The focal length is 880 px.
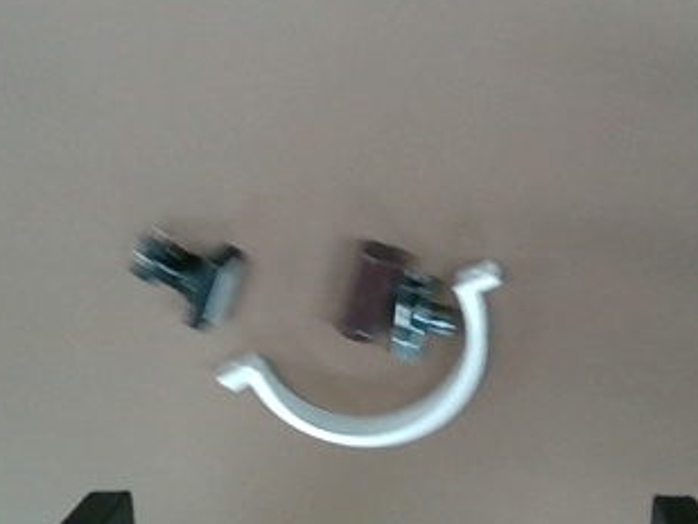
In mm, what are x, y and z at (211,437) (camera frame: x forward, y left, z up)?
(649, 97, -124)

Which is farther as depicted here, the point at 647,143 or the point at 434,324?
the point at 434,324

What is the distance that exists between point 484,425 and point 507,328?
0.079 m

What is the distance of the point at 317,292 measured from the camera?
59.5cm

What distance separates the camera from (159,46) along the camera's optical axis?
543mm

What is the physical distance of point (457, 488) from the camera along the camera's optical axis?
0.645 metres

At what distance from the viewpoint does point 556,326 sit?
58.5 cm

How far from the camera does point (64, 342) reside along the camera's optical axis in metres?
0.631

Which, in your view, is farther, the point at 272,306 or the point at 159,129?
the point at 272,306

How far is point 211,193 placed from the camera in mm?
576

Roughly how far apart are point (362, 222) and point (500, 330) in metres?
0.120

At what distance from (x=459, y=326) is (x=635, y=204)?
143 mm

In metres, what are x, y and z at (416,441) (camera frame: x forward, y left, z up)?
(0.633, -0.050, -0.128)

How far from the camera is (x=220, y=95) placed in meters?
0.550

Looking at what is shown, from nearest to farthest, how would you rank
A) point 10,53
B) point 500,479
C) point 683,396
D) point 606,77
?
1. point 606,77
2. point 10,53
3. point 683,396
4. point 500,479

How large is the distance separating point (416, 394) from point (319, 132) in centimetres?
19.7

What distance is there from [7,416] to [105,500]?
54.2cm

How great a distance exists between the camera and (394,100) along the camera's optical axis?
538mm

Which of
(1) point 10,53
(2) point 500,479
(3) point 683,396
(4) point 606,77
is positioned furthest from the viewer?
(2) point 500,479

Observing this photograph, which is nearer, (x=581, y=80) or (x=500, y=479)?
(x=581, y=80)

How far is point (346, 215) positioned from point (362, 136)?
2.13 inches

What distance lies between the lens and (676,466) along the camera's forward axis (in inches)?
24.32

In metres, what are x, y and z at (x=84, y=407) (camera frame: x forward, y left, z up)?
(0.650, 0.185, -0.102)
